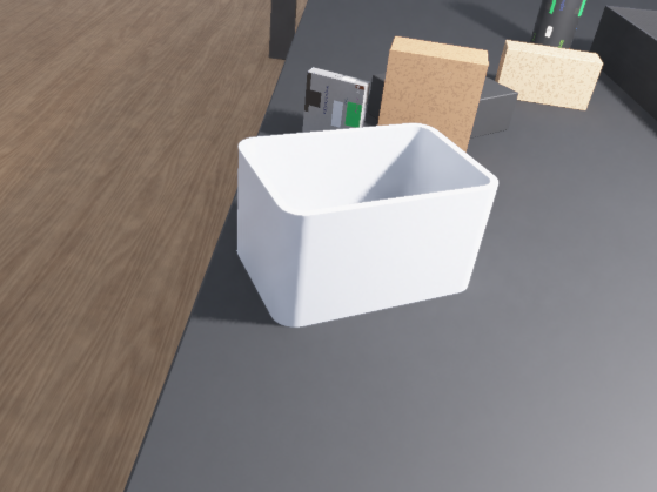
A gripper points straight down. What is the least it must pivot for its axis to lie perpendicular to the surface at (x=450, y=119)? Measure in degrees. 90
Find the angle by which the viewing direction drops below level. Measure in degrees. 34
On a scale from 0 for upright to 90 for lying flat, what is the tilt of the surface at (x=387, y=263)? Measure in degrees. 0
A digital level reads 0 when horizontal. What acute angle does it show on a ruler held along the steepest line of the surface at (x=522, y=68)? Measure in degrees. 90
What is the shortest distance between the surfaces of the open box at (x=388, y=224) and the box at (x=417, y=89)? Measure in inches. 3
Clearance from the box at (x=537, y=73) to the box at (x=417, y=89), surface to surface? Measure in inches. 7
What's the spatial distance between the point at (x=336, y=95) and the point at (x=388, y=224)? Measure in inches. 8
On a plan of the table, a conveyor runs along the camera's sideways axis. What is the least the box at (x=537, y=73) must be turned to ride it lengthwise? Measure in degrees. 9
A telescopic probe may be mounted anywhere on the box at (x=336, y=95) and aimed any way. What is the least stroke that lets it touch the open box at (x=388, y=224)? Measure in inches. 4
